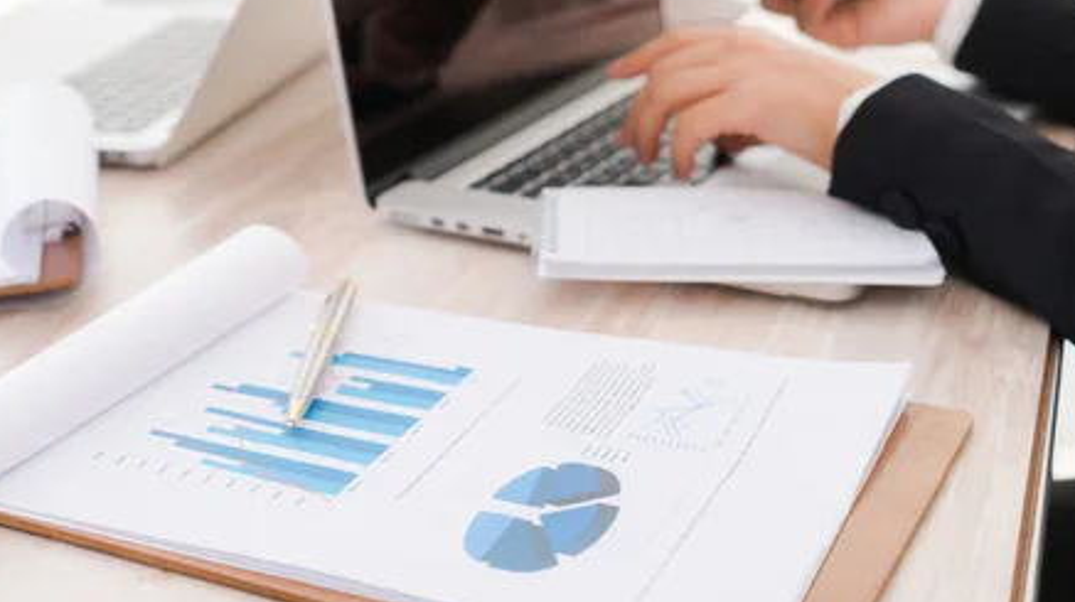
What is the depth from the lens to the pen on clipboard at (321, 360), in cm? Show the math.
Opposite edges: (349, 279), (289, 427)
True size across the view ≈ 7.3 cm
Size in the image = sqrt((349 - 289)^2 + (427 - 279)^2) = 160 px
Focal length ≈ 1610 px
Depth = focal length * true size / size in the image = 1610 * 7.3 / 160 = 73.5 cm
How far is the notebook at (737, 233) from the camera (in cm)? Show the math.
Opposite edges: (538, 228), (931, 241)
True size across the view ≈ 20.7 cm
Size in the image = sqrt((931 - 538)^2 + (241 - 228)^2) = 393 px
Depth = focal length * true size / size in the image = 1610 * 20.7 / 393 = 84.8 cm
